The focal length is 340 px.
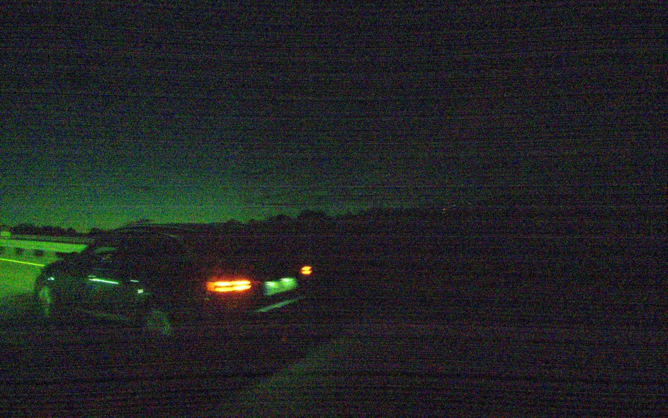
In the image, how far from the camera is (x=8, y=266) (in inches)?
422

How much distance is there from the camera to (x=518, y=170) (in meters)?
15.1

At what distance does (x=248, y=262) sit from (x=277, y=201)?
90.5ft

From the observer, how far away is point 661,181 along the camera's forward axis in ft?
47.5

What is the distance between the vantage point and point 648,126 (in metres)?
12.2

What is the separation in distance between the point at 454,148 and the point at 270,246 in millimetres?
19213

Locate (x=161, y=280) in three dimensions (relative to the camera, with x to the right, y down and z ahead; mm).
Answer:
(-1778, 645, 3507)

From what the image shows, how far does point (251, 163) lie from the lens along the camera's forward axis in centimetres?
2739

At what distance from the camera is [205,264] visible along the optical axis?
332cm

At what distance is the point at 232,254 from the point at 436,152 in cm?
1931

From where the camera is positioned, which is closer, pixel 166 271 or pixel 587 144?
pixel 166 271

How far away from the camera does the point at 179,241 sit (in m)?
3.90

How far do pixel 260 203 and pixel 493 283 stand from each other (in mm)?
20413

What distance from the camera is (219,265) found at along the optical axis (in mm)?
3270

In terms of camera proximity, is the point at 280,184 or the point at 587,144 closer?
the point at 587,144

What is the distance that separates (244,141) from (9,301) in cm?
2318

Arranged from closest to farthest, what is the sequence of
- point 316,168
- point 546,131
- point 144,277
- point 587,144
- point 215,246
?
1. point 215,246
2. point 144,277
3. point 587,144
4. point 546,131
5. point 316,168

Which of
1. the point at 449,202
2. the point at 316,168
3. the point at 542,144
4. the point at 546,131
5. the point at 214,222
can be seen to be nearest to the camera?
the point at 214,222

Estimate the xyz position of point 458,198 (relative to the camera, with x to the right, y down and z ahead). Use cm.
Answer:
(826, -110, 2271)

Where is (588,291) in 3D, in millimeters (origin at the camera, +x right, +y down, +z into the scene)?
(5819, 1671, 7819)

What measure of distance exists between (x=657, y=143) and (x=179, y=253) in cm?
2229

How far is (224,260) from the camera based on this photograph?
354cm

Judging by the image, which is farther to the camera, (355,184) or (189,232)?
(355,184)
